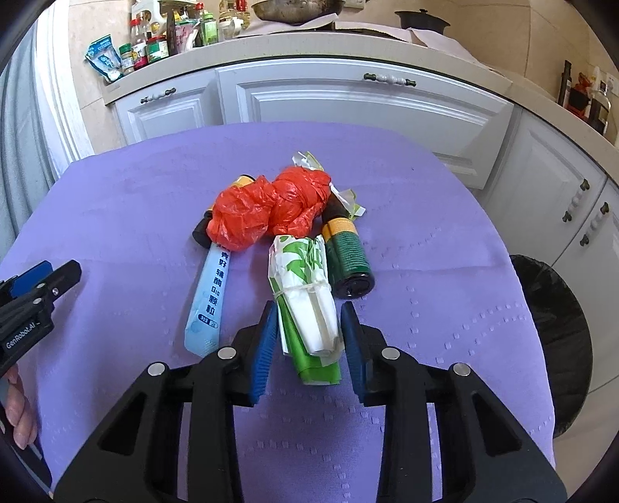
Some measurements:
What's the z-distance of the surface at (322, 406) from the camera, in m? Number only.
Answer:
0.098
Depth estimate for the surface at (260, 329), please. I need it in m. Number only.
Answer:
0.093
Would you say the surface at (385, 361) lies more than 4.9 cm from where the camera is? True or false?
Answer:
true
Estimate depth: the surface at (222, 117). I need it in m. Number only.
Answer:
0.490
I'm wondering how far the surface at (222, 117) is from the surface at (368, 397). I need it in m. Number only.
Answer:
0.612
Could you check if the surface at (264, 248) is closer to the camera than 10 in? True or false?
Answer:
true
